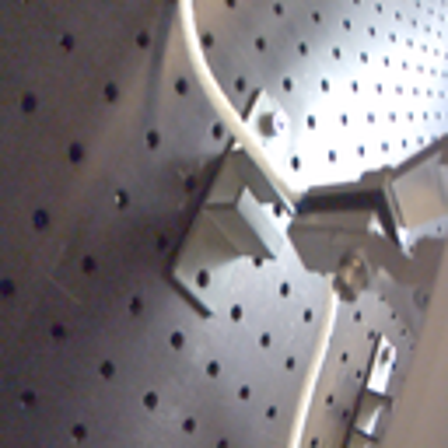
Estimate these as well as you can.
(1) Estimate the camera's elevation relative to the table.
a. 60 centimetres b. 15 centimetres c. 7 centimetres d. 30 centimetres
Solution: b. 15 centimetres
